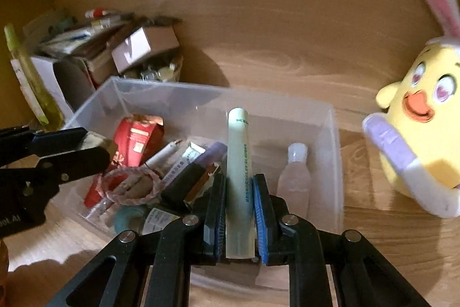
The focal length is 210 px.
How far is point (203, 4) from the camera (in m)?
0.235
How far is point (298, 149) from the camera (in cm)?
20.8
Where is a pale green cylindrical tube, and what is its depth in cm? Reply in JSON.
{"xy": [239, 195], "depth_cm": 11.0}
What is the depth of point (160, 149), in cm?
23.0
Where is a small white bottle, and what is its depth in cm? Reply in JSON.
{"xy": [294, 179], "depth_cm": 18.8}
